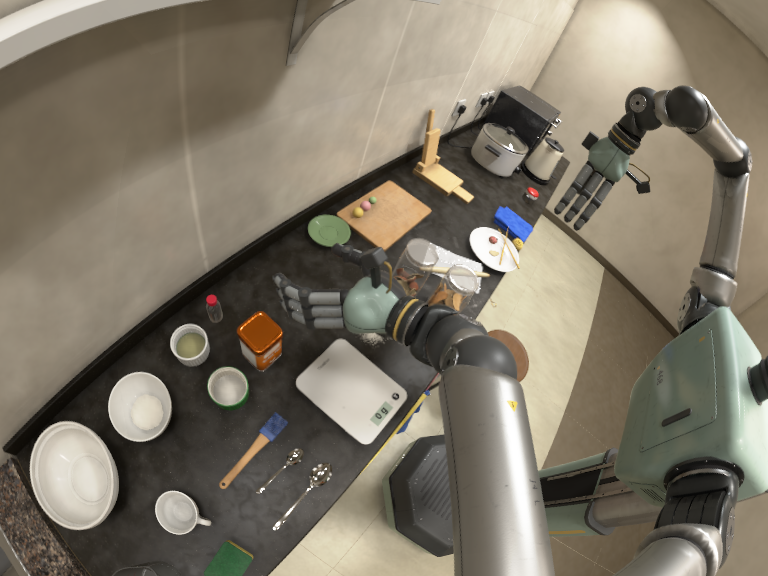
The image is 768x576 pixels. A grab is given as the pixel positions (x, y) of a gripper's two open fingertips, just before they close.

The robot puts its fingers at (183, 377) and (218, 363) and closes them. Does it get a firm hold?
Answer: No

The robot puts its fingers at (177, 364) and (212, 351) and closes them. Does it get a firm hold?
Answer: Yes

